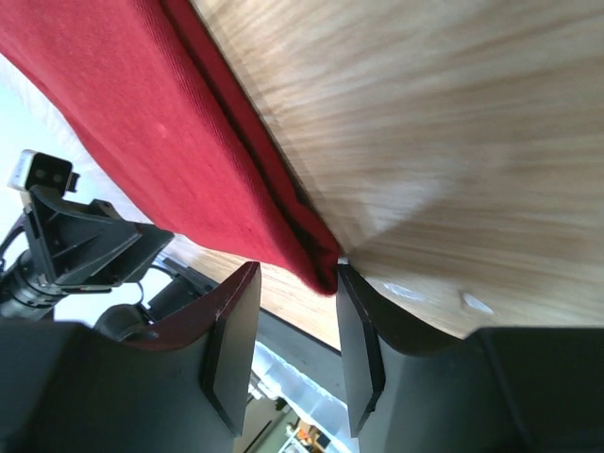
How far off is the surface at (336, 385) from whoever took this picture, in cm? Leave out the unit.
32.0

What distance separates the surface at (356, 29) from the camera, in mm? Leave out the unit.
71

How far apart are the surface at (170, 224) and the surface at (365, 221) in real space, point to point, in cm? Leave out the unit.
19.5

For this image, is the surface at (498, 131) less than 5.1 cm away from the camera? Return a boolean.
False

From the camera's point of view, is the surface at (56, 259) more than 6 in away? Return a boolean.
True

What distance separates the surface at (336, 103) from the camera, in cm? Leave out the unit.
8.9

